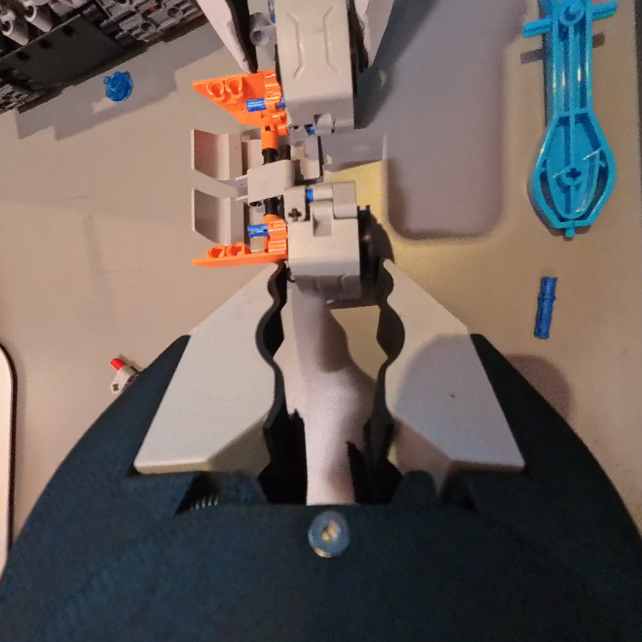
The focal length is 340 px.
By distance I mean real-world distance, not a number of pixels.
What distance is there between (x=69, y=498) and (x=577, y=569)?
0.263 feet

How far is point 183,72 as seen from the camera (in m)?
0.175

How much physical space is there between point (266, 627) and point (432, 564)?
0.074 ft

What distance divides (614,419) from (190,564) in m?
0.153

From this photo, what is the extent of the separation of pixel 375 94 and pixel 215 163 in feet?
0.260

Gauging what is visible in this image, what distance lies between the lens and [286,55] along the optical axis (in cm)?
10.9

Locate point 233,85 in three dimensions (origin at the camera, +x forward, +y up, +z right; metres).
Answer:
(0.135, 0.099, -0.036)

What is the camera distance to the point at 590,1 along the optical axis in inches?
4.12

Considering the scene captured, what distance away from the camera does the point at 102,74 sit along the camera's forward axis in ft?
0.627

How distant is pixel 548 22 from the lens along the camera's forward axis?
110 mm

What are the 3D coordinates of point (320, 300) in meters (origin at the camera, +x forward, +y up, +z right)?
(0.163, 0.011, 0.000)

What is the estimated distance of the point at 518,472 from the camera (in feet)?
0.203

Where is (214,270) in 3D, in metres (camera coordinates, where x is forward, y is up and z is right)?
(0.180, 0.028, -0.056)

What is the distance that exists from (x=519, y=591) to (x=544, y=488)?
0.020m

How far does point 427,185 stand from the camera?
142mm

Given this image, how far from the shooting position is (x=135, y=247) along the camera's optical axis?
0.641 ft

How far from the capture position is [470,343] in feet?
0.291
